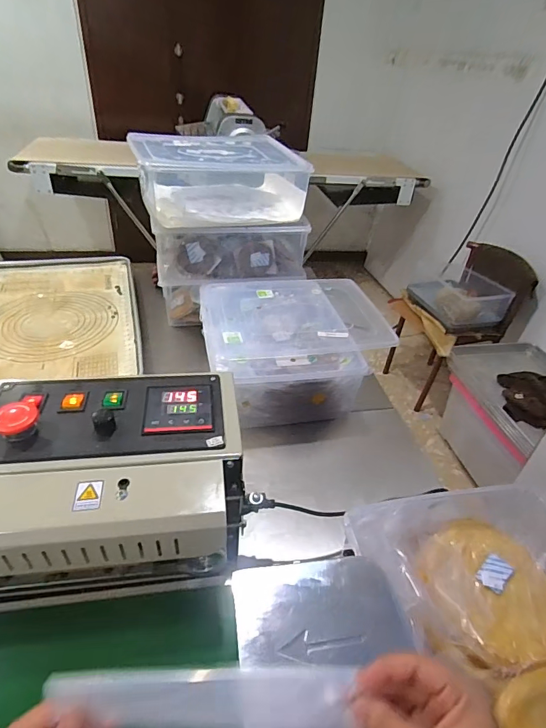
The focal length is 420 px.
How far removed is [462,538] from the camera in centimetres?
55.3

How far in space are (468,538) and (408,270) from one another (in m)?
2.040

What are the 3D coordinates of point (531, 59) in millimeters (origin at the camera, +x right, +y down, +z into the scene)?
(984, -1156, 1595)

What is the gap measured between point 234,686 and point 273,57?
2792 mm

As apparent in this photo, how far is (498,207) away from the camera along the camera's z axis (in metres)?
1.813

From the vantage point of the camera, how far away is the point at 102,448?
39.5cm

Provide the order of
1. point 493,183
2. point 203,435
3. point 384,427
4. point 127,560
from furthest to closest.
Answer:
point 493,183 → point 384,427 → point 203,435 → point 127,560

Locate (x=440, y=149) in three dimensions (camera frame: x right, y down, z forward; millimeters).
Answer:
(855, -1095, 2140)

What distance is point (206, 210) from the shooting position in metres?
0.925

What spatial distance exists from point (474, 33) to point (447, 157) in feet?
1.609

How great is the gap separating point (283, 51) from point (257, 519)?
256.6 cm

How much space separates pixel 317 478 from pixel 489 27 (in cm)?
212.0

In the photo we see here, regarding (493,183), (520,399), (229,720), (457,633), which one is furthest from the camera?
(493,183)

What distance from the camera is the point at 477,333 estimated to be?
5.662 ft

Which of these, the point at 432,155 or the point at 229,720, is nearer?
the point at 229,720

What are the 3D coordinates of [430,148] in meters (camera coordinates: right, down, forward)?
(0.830, -1.137, 2.216)

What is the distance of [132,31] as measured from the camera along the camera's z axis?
217.1 centimetres

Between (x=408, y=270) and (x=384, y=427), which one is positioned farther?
(x=408, y=270)

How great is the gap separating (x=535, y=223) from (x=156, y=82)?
205.5cm

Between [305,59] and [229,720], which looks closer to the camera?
[229,720]

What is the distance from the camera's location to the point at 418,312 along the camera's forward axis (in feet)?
5.804

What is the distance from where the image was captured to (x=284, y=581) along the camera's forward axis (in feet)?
1.404

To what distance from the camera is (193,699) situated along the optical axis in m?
0.265
